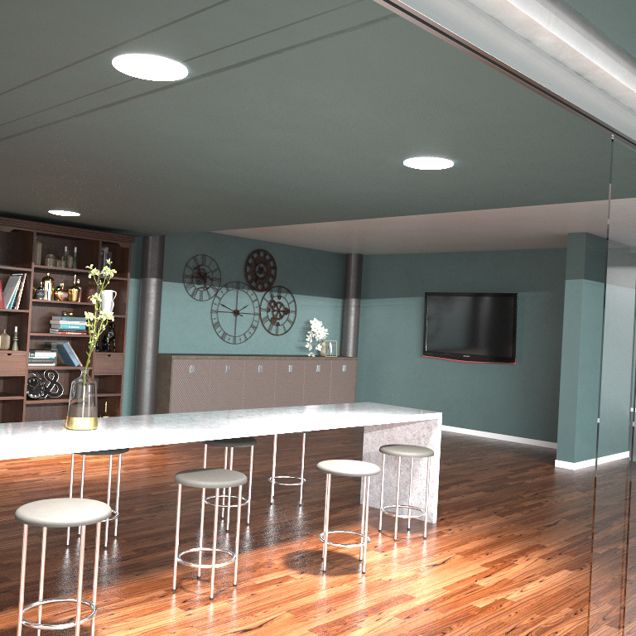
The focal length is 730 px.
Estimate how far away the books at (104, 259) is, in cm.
713.0
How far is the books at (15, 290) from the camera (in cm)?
649.9
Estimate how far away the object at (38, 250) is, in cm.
666.0
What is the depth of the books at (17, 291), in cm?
651.4
